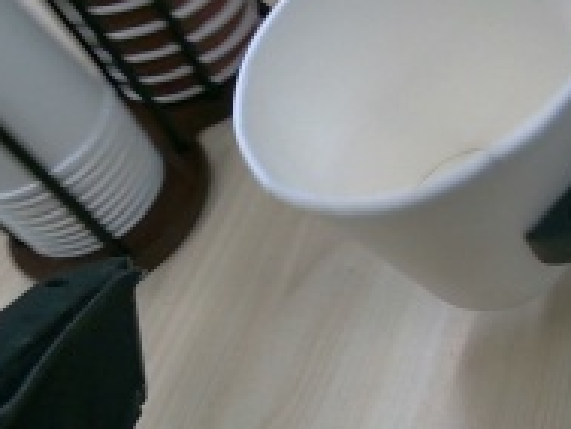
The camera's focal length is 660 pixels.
sensor-to-point x=536, y=164 distance	0.132 m
sensor-to-point x=167, y=270 distance	0.311 m
sensor-to-point x=515, y=77 distance	0.181 m
sensor-to-point x=496, y=330 distance	0.234 m
sensor-to-point x=276, y=333 distance	0.268 m
sensor-to-point x=512, y=418 distance	0.213 m
